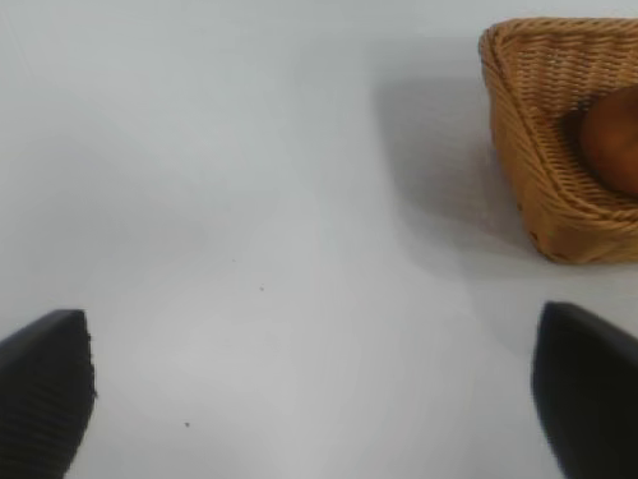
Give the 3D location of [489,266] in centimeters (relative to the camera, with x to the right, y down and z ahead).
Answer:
(11.6, 1.8, 45.0)

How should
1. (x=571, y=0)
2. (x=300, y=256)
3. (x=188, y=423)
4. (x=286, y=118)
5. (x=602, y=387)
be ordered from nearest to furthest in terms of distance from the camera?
(x=602, y=387), (x=188, y=423), (x=300, y=256), (x=286, y=118), (x=571, y=0)

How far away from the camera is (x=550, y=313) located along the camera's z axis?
0.119 m

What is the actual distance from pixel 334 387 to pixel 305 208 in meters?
0.137

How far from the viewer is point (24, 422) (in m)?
0.100

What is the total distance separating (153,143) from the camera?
1.634ft

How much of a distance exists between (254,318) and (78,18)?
344 millimetres

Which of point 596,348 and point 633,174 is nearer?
point 596,348

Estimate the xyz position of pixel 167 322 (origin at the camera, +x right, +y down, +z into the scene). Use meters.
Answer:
(-0.093, 0.051, 0.409)

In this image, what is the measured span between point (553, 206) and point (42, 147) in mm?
360

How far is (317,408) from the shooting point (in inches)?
15.02

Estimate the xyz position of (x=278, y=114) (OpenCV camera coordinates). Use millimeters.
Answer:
(-32, -101, 526)

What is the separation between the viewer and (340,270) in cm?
44.1

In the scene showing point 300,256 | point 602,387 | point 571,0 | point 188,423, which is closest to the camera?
point 602,387

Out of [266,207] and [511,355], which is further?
[266,207]

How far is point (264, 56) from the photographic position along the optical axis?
0.568 meters

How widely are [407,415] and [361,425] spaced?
2.7cm

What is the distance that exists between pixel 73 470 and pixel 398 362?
190 millimetres

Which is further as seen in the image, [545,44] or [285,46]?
[285,46]

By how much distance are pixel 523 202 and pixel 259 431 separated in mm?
230

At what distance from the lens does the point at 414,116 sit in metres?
0.536

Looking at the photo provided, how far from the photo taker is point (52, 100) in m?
0.519

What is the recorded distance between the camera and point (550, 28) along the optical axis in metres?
0.478
